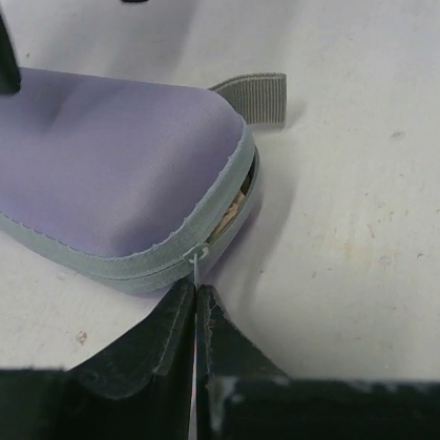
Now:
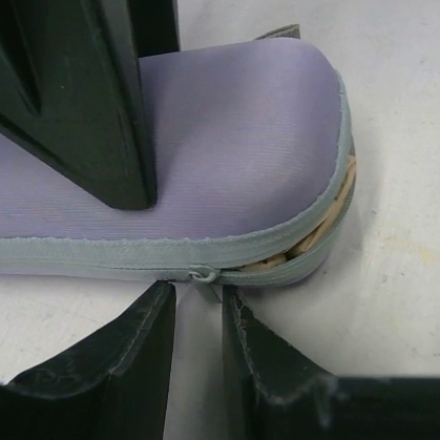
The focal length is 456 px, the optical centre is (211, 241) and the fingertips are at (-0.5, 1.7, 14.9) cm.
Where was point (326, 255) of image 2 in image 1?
[258, 258]
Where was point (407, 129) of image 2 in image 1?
[335, 136]
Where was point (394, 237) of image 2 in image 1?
[322, 236]
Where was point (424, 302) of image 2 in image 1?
[348, 293]
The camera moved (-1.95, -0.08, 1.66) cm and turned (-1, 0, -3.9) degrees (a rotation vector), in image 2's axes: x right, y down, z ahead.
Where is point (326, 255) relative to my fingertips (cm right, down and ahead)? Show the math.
Same point in image 1: (258, 258)
Lens distortion: small
Without the rotation = (258, 258) rotated by (1, 0, 3.9) degrees = (257, 253)
Shift in x = 257 - 326 = -69 px
Pixels from centre = 257 - 211 = 46 px
Depth = (focal length · move right - pixels from centre · move ahead) / shift = (456 · (-1.95) - 46 · 1.66) / (-69) = (-889.2 - 76.36) / (-69) = -965.56 / (-69) = 14.0 cm
Right of the camera = (x - centre x) · depth / focal length = (326 - 211) · 14.0 / 456 = 3.5 cm
Down from the camera = (y - centre y) · depth / focal length = (255 - 241) · 14.0 / 456 = 0.4 cm
From the fingertips = (right, down, depth) - fingertips = (3.5, 0.4, 14.0) - (-0.5, 1.7, 14.9) = (4.0, -1.3, -0.9) cm
Would closing now pinch that exact spot? maybe
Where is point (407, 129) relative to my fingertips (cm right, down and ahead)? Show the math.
Same point in image 1: (335, 136)
Lens distortion: small
Without the rotation = (335, 136) rotated by (1, 0, 3.9) degrees = (343, 136)
Shift in x = 343 - 407 = -64 px
Pixels from centre = 343 - 211 = 132 px
Depth = (focal length · move right - pixels from centre · move ahead) / shift = (456 · (-1.95) - 132 · 1.66) / (-64) = (-889.2 - 219.12) / (-64) = -1108.32 / (-64) = 17.3 cm
Right of the camera = (x - centre x) · depth / focal length = (407 - 211) · 17.3 / 456 = 7.4 cm
Down from the camera = (y - centre y) · depth / focal length = (129 - 241) · 17.3 / 456 = -4.2 cm
From the fingertips = (right, down, depth) - fingertips = (7.4, -4.2, 17.3) - (-0.5, 1.7, 14.9) = (7.9, -5.9, 2.4) cm
Would closing now pinch that exact spot? no
